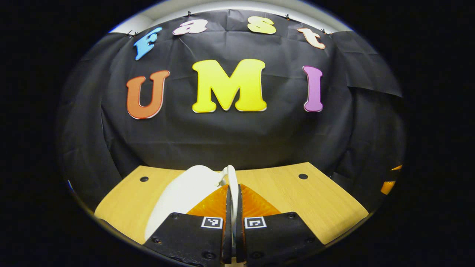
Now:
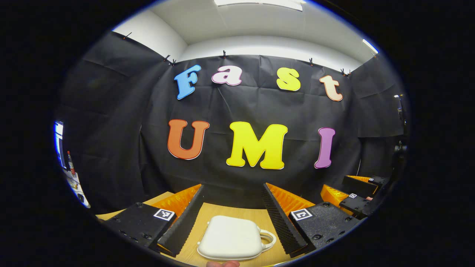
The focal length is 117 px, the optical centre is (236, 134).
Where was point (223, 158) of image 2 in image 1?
[188, 105]
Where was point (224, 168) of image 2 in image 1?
[192, 119]
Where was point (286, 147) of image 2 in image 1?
[266, 84]
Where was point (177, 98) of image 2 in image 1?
[135, 59]
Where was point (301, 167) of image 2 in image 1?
[289, 108]
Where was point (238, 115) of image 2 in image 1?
[203, 56]
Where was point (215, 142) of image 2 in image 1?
[177, 89]
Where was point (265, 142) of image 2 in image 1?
[238, 78]
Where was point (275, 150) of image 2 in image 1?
[252, 87]
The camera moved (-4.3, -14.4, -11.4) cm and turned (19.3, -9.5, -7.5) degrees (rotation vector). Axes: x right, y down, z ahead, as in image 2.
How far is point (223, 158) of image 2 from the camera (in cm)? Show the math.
In image 1: (188, 105)
Lens distortion: too large to triangulate
Depth ≈ 63.8 cm
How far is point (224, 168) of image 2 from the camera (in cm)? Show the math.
In image 1: (192, 119)
Lens distortion: too large to triangulate
Depth ≈ 62.6 cm
